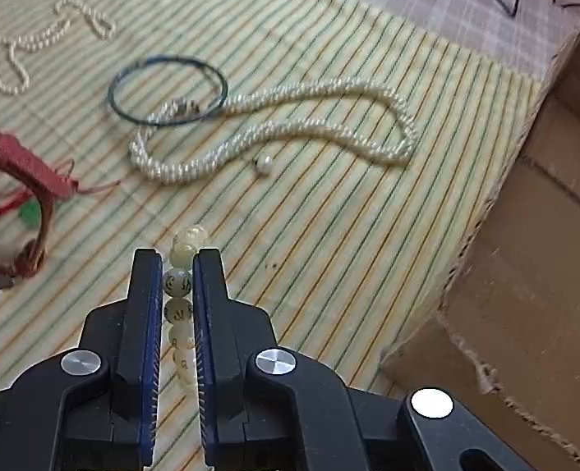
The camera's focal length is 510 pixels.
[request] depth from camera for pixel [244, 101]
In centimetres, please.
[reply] 28.3 cm.
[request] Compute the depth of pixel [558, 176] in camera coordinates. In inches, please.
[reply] 11.5 in.
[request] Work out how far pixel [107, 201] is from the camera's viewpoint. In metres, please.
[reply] 0.242 m.
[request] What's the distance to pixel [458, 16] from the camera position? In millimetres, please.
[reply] 378 mm.
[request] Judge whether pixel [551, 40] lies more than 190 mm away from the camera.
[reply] Yes.
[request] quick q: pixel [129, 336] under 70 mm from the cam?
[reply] No.
